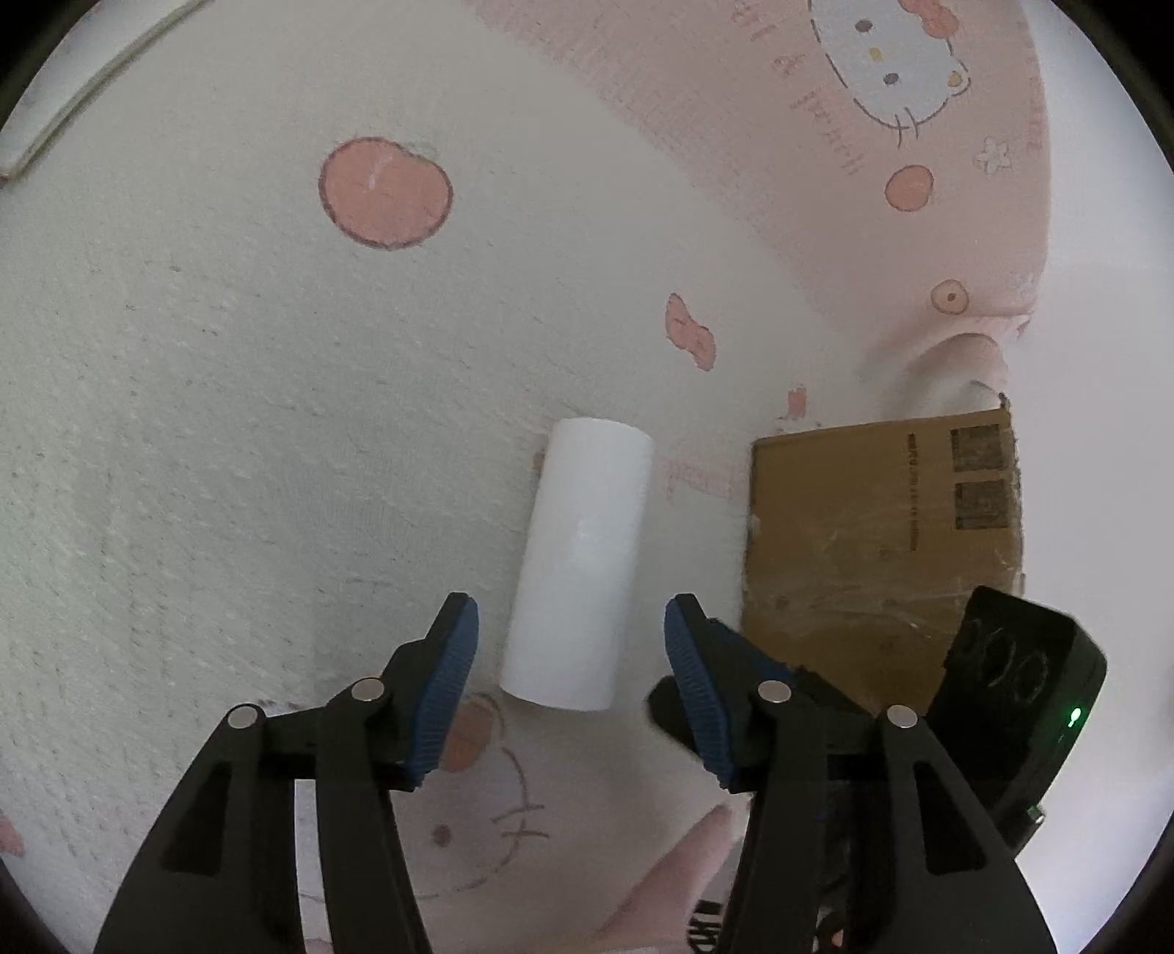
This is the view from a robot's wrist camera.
Let me know the depth of the white paper roll near (x=569, y=624).

143mm

Let me know the depth of the brown cardboard box near (x=878, y=528).

224mm

The white paper roll near (x=569, y=624) width?

39mm

How far from the brown cardboard box near (x=878, y=528) is the white paper roll near (x=569, y=624)?

200mm

Quick question, how long is the white paper roll near (x=569, y=624)?

100mm

